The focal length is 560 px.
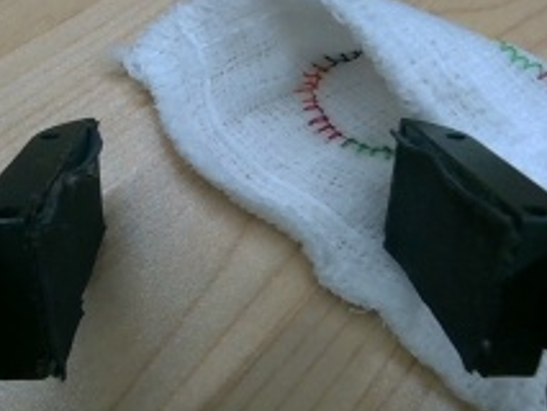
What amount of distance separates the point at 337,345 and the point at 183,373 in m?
0.027

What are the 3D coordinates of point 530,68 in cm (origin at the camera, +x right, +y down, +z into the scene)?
(4.3, -2.3, 9.7)

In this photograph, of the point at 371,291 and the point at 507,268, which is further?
the point at 371,291

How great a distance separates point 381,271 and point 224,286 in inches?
1.09

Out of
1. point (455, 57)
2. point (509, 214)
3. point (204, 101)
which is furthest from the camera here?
point (204, 101)

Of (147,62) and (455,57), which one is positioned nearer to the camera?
(455,57)

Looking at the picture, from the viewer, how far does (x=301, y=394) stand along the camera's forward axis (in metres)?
0.097

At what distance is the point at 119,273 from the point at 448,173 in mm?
59

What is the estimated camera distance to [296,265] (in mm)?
106

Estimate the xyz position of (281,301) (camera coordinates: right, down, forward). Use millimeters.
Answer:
(1, 17, 103)

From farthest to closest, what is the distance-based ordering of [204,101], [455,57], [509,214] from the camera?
[204,101], [455,57], [509,214]

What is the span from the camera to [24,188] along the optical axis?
6.5 centimetres

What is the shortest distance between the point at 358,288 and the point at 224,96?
4.5 cm

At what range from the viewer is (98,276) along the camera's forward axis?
10.0 cm

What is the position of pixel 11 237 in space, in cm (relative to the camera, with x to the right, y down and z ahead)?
(-2.9, 0.4, 5.9)

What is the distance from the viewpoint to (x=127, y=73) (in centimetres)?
11.7

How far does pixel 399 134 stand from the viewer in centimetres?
8.9

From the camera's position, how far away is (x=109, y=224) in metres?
0.104

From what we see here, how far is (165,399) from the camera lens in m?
0.094

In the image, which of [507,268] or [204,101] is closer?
[507,268]

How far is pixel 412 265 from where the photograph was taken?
0.299ft

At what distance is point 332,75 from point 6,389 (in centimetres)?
7.9
